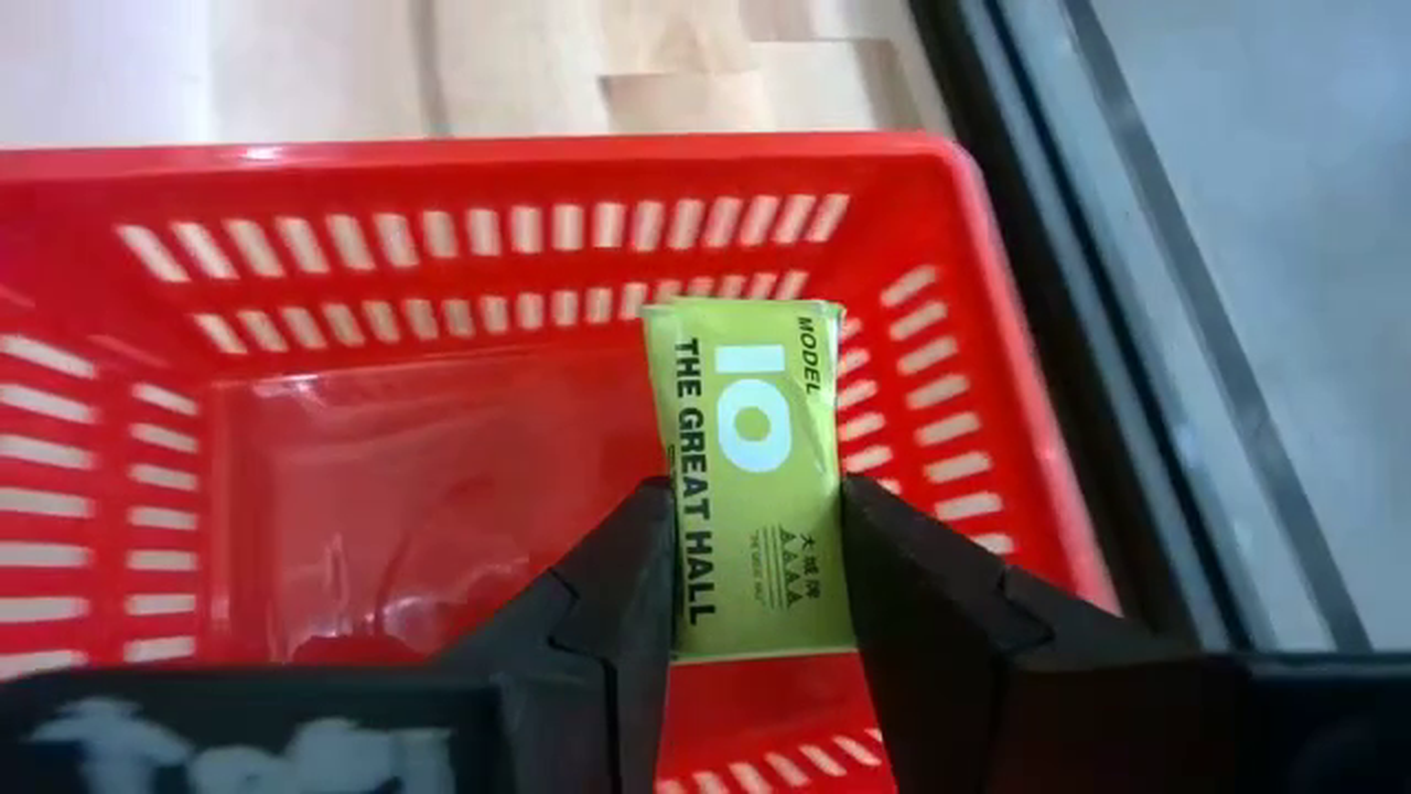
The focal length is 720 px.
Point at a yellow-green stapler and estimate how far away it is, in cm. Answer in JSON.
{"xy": [750, 477], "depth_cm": 10.4}
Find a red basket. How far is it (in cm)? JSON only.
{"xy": [265, 477], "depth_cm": 13.9}
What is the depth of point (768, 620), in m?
0.098
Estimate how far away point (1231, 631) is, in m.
0.158
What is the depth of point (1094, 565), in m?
0.114
